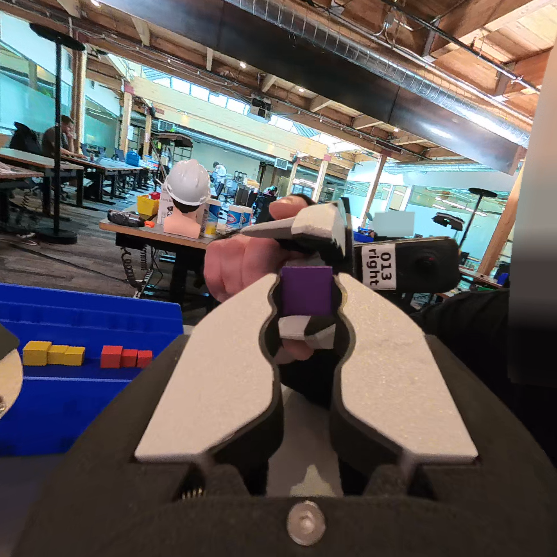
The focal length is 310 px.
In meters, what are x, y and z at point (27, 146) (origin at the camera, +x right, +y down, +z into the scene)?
(-3.836, -1.971, 5.529)

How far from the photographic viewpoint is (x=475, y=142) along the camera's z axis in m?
4.595

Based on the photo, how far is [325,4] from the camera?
3.675m

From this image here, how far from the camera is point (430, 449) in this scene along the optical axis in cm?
5.7

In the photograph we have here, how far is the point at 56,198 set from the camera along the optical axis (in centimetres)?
363.4

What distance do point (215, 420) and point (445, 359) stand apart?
6.0 centimetres

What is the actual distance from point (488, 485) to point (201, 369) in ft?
0.220

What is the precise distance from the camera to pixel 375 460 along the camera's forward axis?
62 millimetres

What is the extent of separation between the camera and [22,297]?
0.466 metres

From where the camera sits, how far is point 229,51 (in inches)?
149.23

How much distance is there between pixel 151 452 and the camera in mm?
63

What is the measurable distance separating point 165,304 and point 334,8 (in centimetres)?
424.3

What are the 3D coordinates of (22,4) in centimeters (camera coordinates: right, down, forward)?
(-385.0, -411.9, 566.7)

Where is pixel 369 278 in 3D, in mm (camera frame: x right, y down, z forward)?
(82, 3, 270)

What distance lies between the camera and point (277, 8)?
10.602 feet

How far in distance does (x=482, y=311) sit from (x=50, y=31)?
417.3cm

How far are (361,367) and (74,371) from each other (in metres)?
0.506
